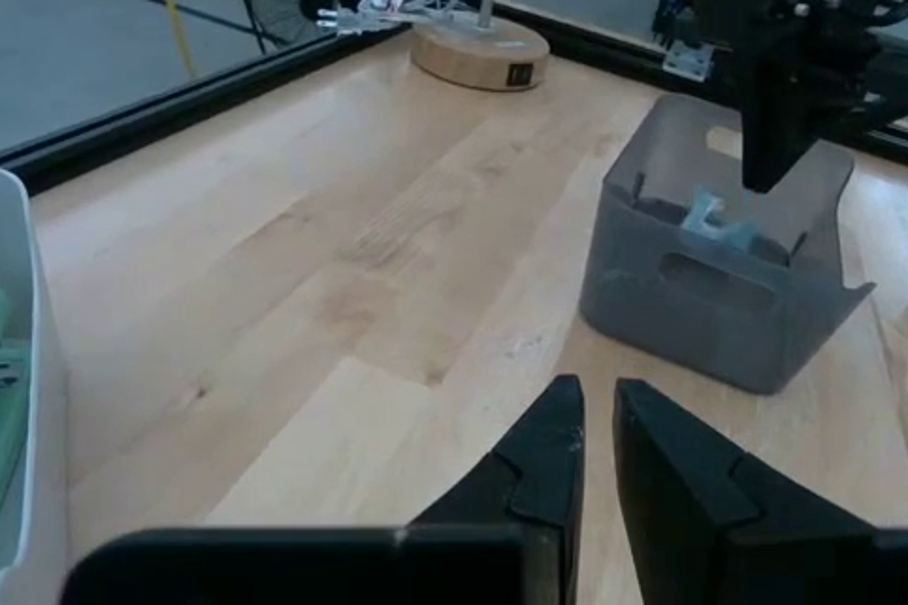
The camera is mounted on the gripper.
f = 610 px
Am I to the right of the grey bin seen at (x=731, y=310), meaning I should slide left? no
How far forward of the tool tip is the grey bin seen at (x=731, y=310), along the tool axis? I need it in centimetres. 18.0
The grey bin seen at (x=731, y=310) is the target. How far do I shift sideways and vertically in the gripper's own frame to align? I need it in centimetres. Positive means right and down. (8.4, 5.6)
